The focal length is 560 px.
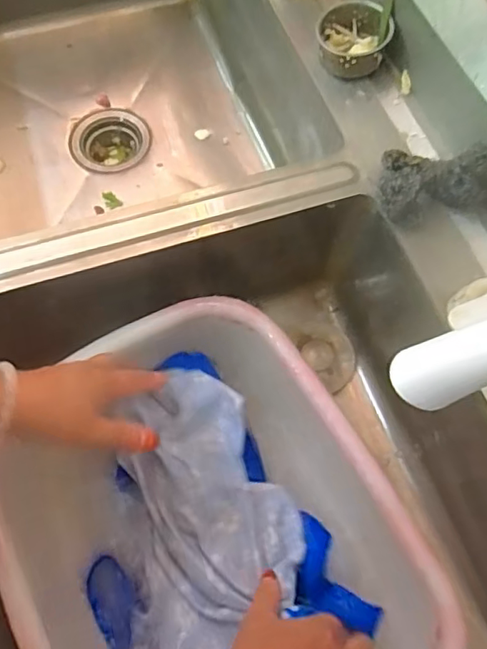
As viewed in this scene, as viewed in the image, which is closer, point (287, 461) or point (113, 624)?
point (113, 624)

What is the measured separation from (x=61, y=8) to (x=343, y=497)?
0.786 metres

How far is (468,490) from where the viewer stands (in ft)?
1.821

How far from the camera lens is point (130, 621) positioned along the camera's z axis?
52.4 centimetres

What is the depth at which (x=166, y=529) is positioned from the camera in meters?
0.539

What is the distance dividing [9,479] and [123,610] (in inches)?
6.25

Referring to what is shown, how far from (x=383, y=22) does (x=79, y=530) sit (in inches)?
22.92

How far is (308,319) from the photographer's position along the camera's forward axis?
66.4 cm

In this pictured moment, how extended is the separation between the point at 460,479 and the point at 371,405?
0.382 ft

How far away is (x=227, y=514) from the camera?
538mm

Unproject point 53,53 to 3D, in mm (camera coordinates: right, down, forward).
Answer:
(-294, -418, 803)

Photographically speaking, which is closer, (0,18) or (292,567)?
(292,567)

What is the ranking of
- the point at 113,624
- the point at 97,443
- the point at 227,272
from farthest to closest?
the point at 227,272, the point at 113,624, the point at 97,443

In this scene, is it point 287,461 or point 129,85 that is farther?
point 129,85

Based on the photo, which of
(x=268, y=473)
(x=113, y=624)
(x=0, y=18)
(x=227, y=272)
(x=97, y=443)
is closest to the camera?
(x=97, y=443)

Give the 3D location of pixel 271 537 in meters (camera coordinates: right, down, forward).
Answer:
(0.024, 0.193, 0.539)

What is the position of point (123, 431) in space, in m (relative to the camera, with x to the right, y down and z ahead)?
(-0.089, 0.077, 0.414)

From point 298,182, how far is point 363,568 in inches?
14.25

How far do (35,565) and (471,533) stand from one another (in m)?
0.410

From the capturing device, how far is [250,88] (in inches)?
32.11

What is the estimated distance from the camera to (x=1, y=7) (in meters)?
0.764

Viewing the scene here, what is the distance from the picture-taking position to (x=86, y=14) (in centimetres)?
81.6

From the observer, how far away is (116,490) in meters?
0.565
